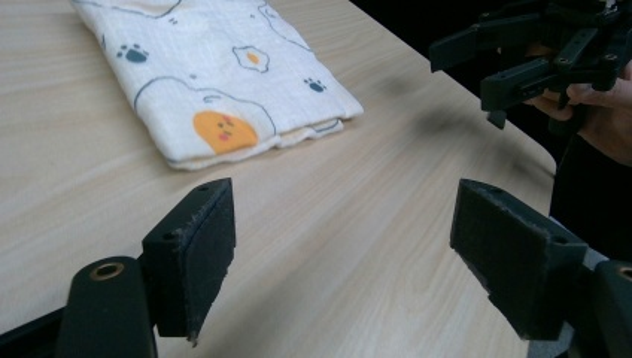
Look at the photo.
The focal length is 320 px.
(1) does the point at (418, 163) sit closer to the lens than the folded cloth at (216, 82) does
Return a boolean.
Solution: false
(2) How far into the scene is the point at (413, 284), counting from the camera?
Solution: 18.6 cm
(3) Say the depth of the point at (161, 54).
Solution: 19.3 cm
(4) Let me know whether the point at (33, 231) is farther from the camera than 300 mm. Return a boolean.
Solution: false
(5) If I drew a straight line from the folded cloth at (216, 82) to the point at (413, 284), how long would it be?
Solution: 17.3 cm
